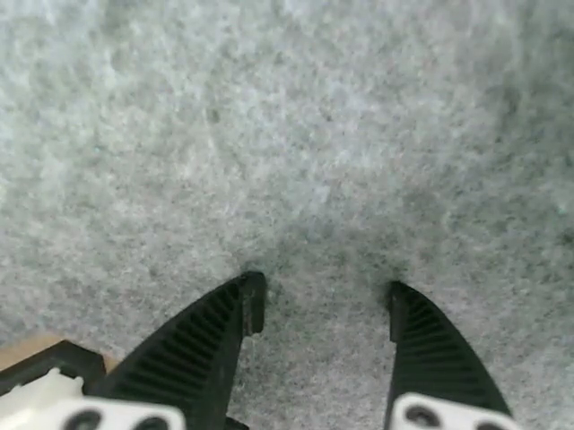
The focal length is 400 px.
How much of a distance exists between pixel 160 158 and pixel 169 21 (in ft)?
0.10

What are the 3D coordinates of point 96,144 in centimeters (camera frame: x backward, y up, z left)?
(-10.0, 1.8, 4.9)

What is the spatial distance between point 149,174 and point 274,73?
41mm

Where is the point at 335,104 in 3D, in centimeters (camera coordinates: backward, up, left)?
(-9.6, 2.6, -0.9)

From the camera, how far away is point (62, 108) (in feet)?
0.32

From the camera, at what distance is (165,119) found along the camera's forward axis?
0.10 m

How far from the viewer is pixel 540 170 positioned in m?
0.10

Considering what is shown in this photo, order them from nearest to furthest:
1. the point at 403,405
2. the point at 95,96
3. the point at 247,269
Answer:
1. the point at 403,405
2. the point at 95,96
3. the point at 247,269

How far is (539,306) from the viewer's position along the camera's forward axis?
0.12m

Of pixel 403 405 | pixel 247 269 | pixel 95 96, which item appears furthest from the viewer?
pixel 247 269

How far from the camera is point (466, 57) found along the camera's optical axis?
92mm

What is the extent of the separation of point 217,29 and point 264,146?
28mm

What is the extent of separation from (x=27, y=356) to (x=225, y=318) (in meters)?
0.08

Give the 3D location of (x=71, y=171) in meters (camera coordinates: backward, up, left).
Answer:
(-0.103, 0.011, 0.057)

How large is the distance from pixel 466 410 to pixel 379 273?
0.05 metres

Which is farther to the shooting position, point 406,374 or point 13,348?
point 13,348

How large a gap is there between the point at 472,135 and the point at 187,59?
0.07m

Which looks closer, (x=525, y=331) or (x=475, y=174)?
(x=475, y=174)

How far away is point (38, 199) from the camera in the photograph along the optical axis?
4.19 inches

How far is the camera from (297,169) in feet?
0.34

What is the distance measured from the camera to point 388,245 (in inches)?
4.42

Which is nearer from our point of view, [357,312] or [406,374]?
[406,374]

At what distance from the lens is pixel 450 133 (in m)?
0.10
